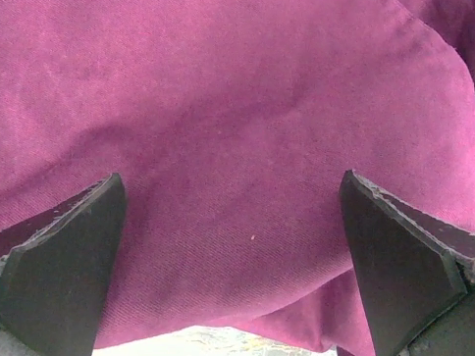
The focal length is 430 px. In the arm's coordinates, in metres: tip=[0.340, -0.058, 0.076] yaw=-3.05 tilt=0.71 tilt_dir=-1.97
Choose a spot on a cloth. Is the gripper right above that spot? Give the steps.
Cloth: at (225, 48)
Going straight down, the gripper lands at: (200, 153)
Error right in the image ≈ 0.019 m
Error up in the image ≈ 0.042 m
Image right, in the arm's axes = (cos(yaw), sin(yaw)) = (cos(-3.05), sin(-3.05)) = (-0.996, -0.091)
Image up, in the arm's axes = (-sin(yaw), cos(yaw)) = (0.091, -0.996)
Move = error right × image right + error up × image up = 0.019 × (-0.996, -0.091) + 0.042 × (0.091, -0.996) = (-0.015, -0.044) m
Target = tip + move = (0.340, -0.058) + (-0.015, -0.044) = (0.325, -0.102) m
Distance to move = √((-0.015)² + (-0.044)²) = 0.046 m
Lined up (within 0.02 m)? 0.046 ≥ 0.02, so no
